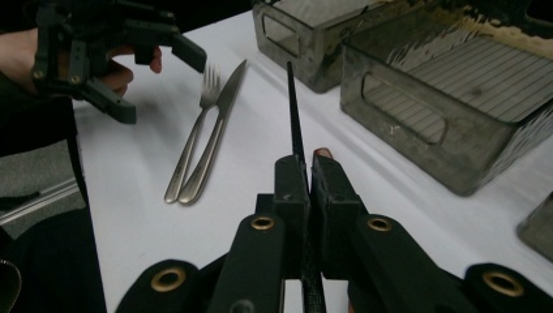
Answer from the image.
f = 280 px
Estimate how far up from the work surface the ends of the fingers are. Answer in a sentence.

The drop is 112 mm.

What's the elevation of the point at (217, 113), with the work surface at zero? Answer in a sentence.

Its height is 0 mm.

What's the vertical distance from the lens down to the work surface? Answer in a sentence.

It's 201 mm up.

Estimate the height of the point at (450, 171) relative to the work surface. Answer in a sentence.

Its height is 17 mm.

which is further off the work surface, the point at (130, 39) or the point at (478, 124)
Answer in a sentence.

It's the point at (130, 39).

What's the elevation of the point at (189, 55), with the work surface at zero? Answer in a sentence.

Its height is 69 mm.

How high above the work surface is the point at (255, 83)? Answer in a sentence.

It's 0 mm up.

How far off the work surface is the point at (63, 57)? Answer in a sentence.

Its height is 105 mm.

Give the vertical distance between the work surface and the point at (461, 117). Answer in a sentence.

It's 65 mm up.

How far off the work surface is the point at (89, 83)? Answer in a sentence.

Its height is 94 mm.

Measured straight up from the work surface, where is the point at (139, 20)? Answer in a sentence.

Its height is 103 mm.

